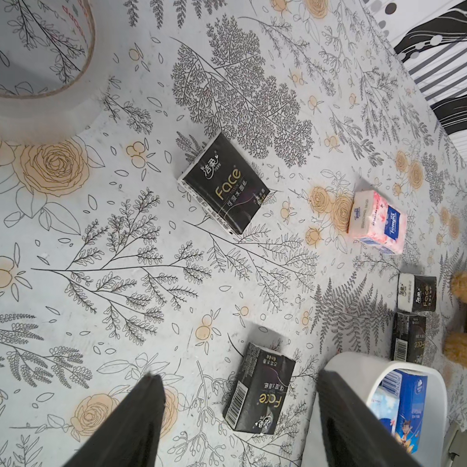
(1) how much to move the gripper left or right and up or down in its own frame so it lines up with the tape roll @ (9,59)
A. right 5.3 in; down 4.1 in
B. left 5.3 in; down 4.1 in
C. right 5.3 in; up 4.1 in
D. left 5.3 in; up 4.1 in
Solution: D
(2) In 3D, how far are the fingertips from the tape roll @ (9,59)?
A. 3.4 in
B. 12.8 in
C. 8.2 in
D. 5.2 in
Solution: C
